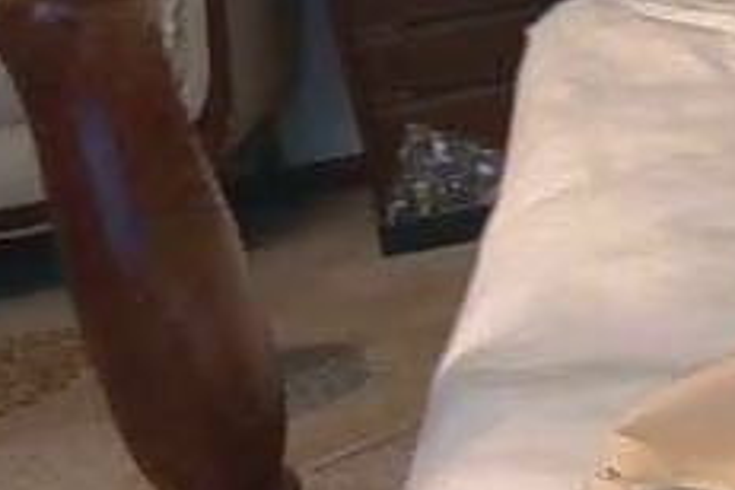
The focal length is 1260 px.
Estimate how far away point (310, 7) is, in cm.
358.7
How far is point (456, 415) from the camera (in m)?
0.590
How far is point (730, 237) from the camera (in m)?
0.691
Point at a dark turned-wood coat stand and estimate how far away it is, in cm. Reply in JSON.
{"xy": [182, 354], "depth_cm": 66.7}
